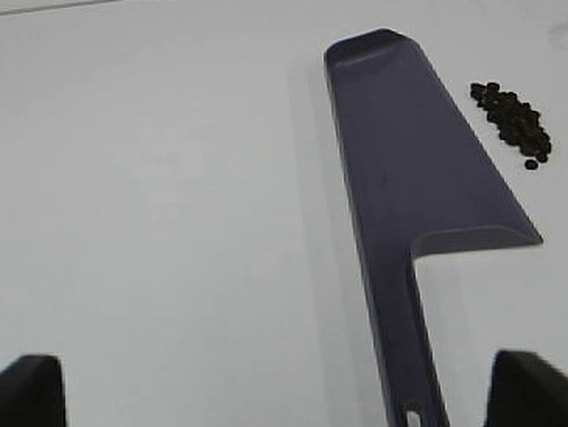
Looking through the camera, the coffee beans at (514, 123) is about 22.3 inches away.
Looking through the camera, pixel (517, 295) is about 18.5 inches away.
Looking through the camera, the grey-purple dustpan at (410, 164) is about 21.2 inches away.
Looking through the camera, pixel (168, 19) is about 26.3 inches away.
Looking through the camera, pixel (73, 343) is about 18.0 inches away.
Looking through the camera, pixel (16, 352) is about 17.9 inches away.
